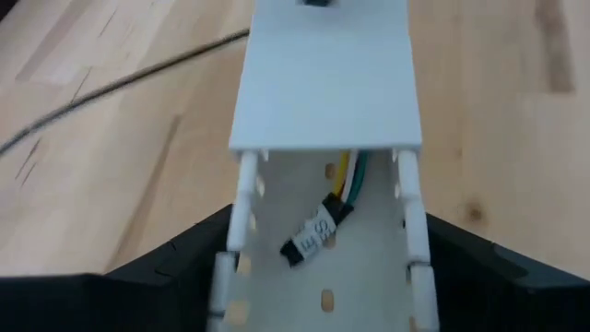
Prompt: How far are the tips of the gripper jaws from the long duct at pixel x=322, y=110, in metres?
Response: 0.041

